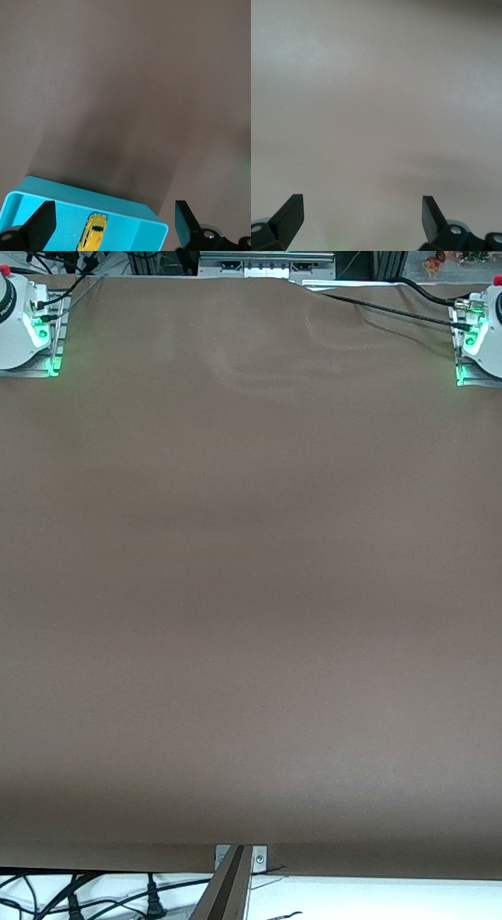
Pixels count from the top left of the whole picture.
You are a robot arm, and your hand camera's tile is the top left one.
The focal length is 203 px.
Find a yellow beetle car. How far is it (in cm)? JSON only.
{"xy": [92, 233], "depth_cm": 44.3}
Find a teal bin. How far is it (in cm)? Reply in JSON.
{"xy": [90, 194], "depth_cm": 44.8}
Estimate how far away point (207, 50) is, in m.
0.511
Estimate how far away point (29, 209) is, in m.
0.435
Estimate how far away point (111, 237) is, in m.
0.501
